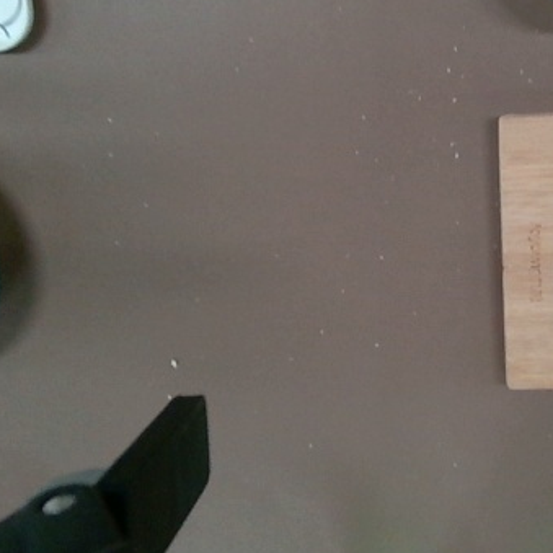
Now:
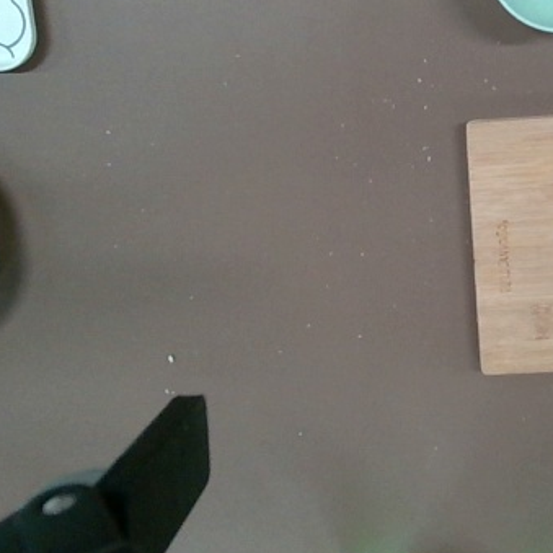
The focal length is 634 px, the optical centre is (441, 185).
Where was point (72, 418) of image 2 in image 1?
[69, 423]
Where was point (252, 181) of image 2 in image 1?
[264, 176]
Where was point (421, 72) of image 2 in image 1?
[451, 61]
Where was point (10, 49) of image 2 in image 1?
[5, 28]
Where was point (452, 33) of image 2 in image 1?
[486, 19]
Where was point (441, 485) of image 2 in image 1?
[459, 503]
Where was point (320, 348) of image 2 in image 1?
[334, 356]
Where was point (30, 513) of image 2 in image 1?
on the gripper
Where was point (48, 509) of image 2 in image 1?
on the gripper
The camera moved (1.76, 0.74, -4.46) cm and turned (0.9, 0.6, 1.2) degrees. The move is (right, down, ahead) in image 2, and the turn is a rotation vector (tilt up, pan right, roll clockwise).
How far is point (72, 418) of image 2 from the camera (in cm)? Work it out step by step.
Match in image 1: (69, 423)
Lens distortion: small
With the camera's turn undone = (69, 423) rotated by (-0.9, -0.6, -1.2) degrees = (63, 444)
Disparity in y = 444 - 418 = 26 px
Pixels from centre = 444 - 185 = 259 px
Depth = (focal length * move down - pixels from centre * move ahead) / disparity = (634 * 0.74 - 259 * (-4.46)) / 26 = (469.16 - (-1155.14)) / 26 = 1624.3 / 26 = 62.5 cm
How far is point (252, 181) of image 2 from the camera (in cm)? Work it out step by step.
Match in image 1: (264, 176)
Lens distortion: small
With the camera's turn undone = (264, 176) rotated by (-0.9, -0.6, -1.2) degrees = (257, 190)
Disparity in y = 190 - 181 = 9 px, too small to triangulate
Depth ~ 56.8 cm
